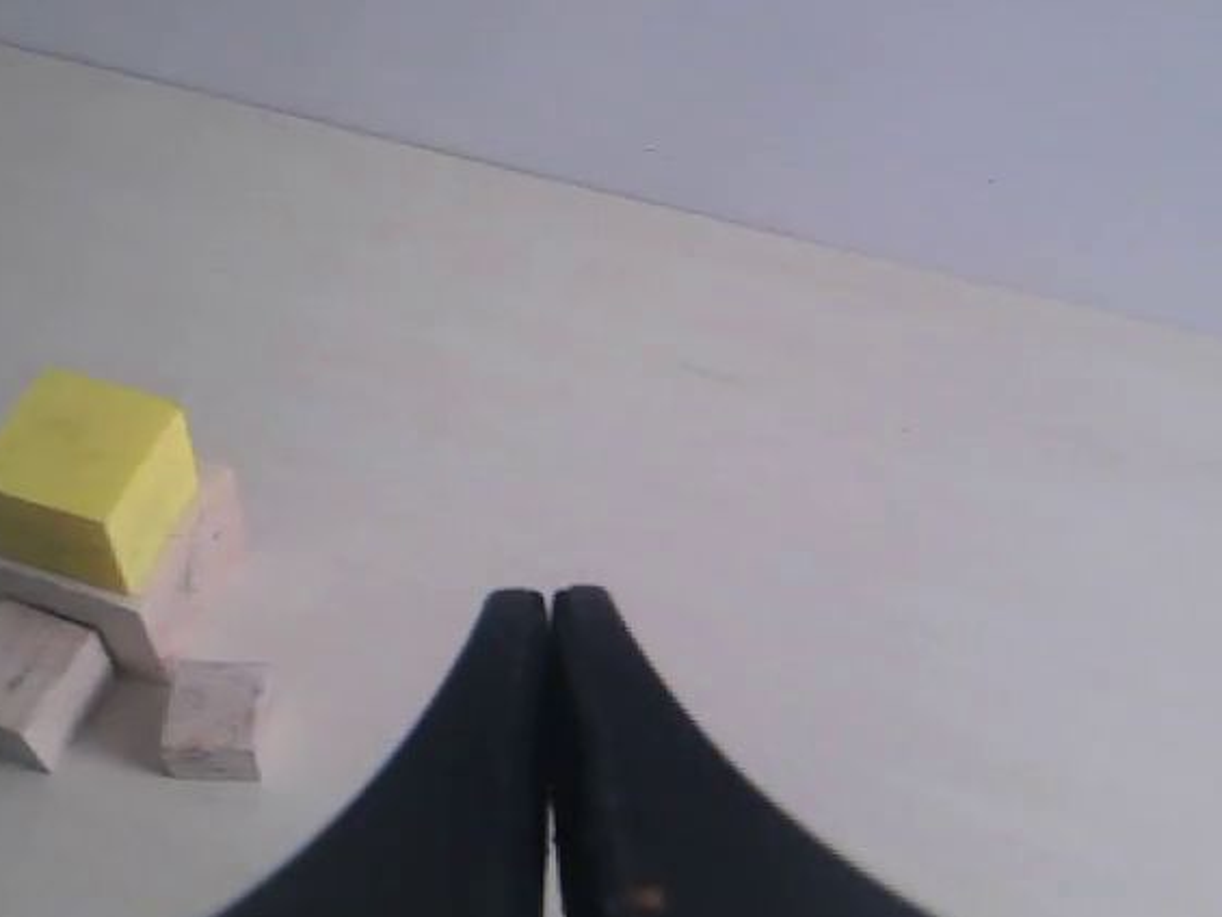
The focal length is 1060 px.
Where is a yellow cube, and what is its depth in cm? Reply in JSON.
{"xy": [85, 483], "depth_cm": 40.9}
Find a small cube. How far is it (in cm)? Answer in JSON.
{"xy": [215, 725], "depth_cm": 45.3}
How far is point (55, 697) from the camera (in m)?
0.453
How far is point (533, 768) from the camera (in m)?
0.083
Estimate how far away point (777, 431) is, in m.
0.629
